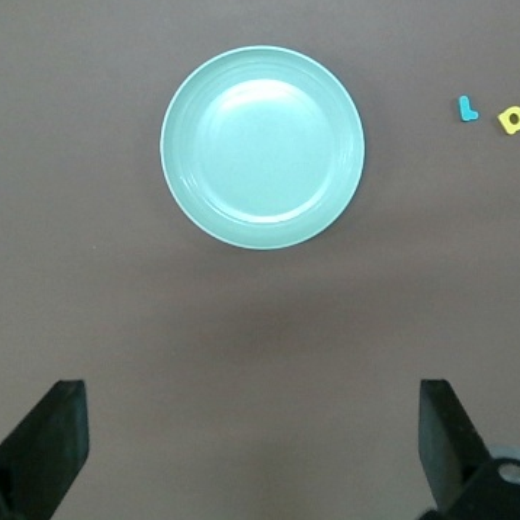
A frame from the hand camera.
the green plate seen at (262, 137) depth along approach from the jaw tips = 405 mm
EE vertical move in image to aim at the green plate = up
